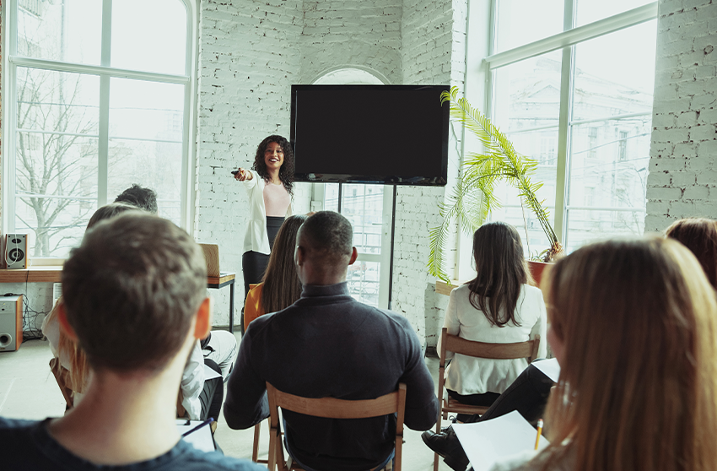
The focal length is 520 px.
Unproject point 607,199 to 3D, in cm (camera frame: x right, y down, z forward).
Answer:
(167, -24, 350)

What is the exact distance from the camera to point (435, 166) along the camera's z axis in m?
3.26

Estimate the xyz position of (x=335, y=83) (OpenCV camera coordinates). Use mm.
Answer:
(-247, -1626, 5605)

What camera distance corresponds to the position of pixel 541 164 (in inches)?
159

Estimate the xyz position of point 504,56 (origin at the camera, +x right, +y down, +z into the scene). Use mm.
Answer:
(1226, -1500, 4389)

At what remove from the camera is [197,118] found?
525cm

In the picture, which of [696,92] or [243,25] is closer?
[696,92]

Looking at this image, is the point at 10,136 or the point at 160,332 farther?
the point at 10,136

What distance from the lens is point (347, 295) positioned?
1662 millimetres

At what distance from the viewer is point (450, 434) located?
6.44 ft

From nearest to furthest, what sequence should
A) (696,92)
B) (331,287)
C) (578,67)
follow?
(331,287) → (696,92) → (578,67)

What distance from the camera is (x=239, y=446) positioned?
2.81m

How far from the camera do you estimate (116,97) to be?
5.20 m

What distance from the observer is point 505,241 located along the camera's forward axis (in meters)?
2.31

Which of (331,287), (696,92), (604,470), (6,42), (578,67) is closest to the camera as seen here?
(604,470)

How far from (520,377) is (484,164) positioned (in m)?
2.07

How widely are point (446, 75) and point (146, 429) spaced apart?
431cm

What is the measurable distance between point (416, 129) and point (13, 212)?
396cm

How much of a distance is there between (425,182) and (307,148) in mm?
808

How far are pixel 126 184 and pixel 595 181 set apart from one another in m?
4.28

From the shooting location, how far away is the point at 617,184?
11.2 ft

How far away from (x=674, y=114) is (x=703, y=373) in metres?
2.56
